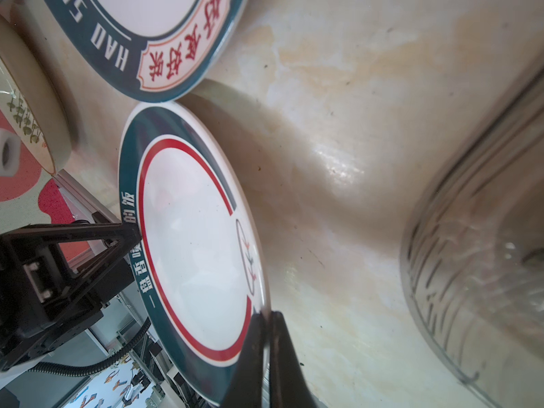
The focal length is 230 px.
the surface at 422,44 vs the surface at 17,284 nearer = the surface at 422,44
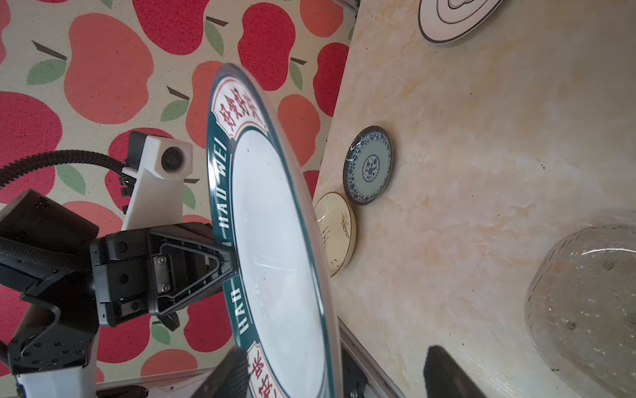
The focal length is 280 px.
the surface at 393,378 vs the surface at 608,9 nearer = the surface at 608,9
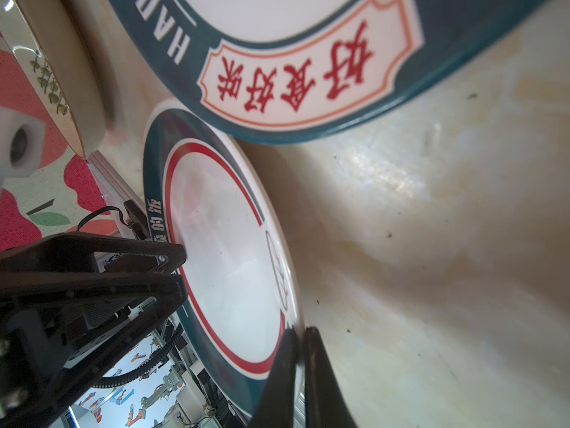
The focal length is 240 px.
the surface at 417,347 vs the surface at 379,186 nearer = the surface at 379,186
